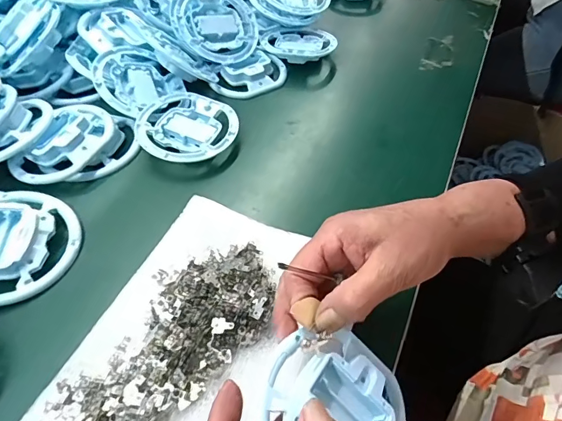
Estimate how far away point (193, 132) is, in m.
0.447
